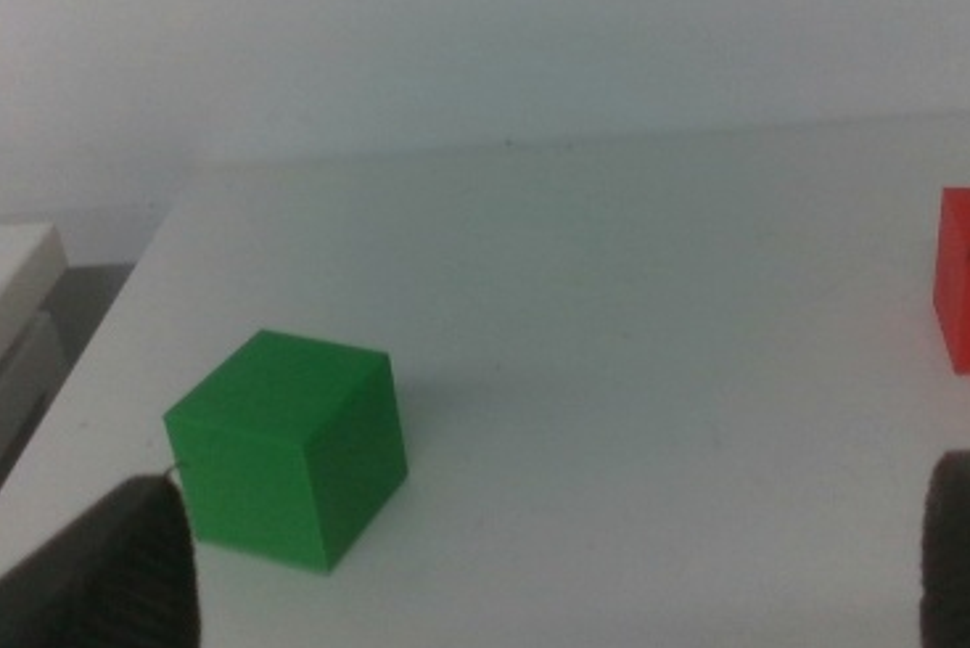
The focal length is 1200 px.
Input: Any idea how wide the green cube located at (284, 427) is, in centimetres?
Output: Roughly 8 cm.
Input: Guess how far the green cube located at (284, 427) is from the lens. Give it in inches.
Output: Roughly 14 in.
